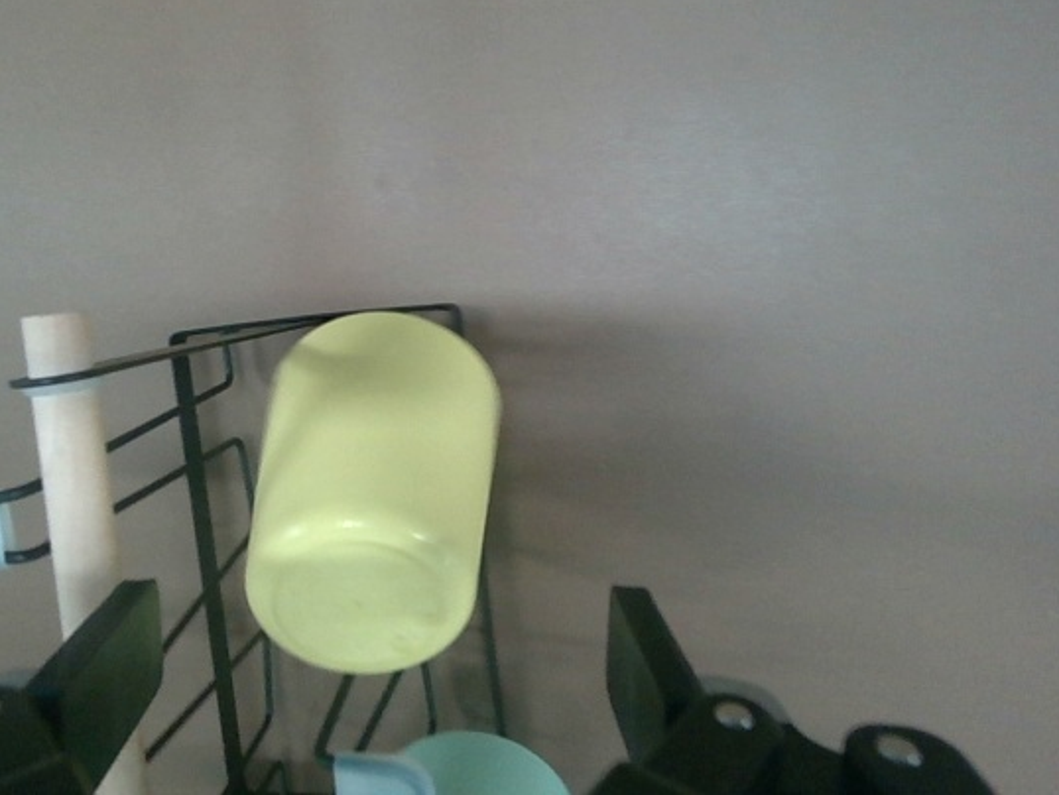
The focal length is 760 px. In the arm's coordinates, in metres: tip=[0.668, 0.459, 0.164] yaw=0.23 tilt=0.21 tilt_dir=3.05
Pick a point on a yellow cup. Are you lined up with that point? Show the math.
Yellow cup: at (374, 490)
Where the gripper would land: (409, 575)
Gap right in the image ≈ -0.010 m
Gap up in the image ≈ 0.019 m
Image right, in the arm's axes = (cos(yaw), sin(yaw)) = (cos(0.23), sin(0.23)) = (0.974, 0.228)
Image up, in the arm's axes = (-sin(yaw), cos(yaw)) = (-0.228, 0.974)
Move = gap right × image right + gap up × image up = -0.010 × (0.974, 0.228) + 0.019 × (-0.228, 0.974) = (-0.014, 0.016) m
Target = tip + move = (0.668, 0.459) + (-0.014, 0.016) = (0.654, 0.475) m
Length of the move = √((-0.014)² + 0.016²) = 0.021 m
Lined up (within 0.02 m)? 0.021 ≥ 0.02, so no
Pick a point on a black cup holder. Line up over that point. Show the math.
Black cup holder: at (199, 500)
Where the gripper would land: (409, 575)
Gap right in the image ≈ -0.133 m
Gap up in the image ≈ -0.028 m (as if seen from straight overhead; perspective puts the point's pixel above the landing spot)
Image right, in the arm's axes = (cos(yaw), sin(yaw)) = (cos(0.23), sin(0.23)) = (0.974, 0.228)
Image up, in the arm's axes = (-sin(yaw), cos(yaw)) = (-0.228, 0.974)
Move = gap right × image right + gap up × image up = -0.133 × (0.974, 0.228) + (-0.028) × (-0.228, 0.974) = (-0.123, -0.058) m
Target = tip + move = (0.668, 0.459) + (-0.123, -0.058) = (0.545, 0.401) m
Length of the move = √((-0.123)² + (-0.058)²) = 0.136 m
Lined up to begin with (within 0.02 m)? 0.136 ≥ 0.02, so no
